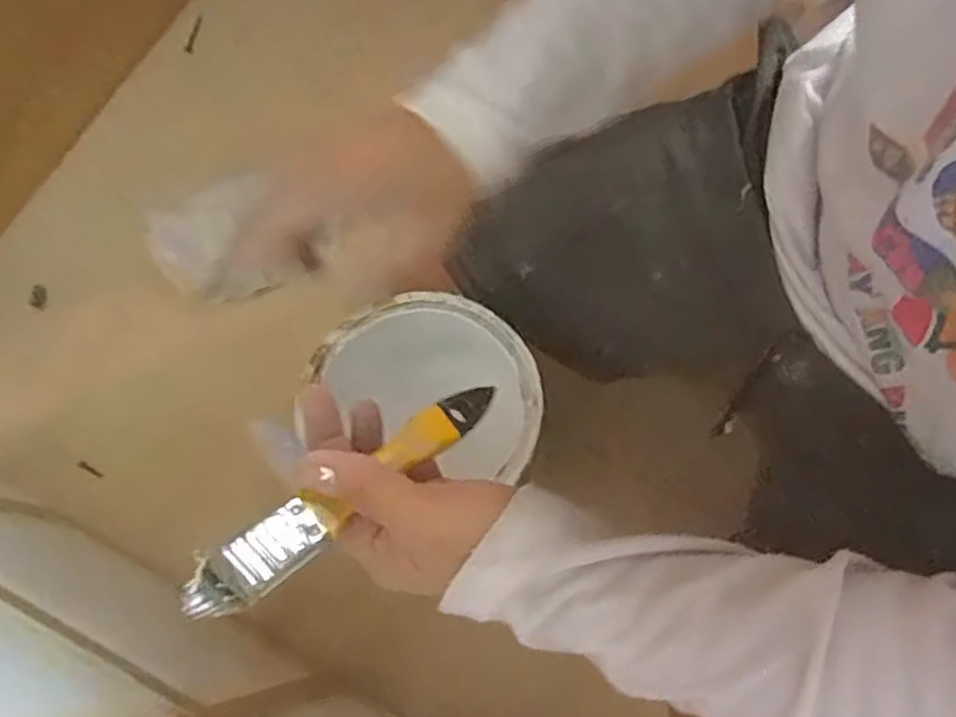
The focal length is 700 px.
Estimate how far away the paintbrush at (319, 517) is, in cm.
28.6
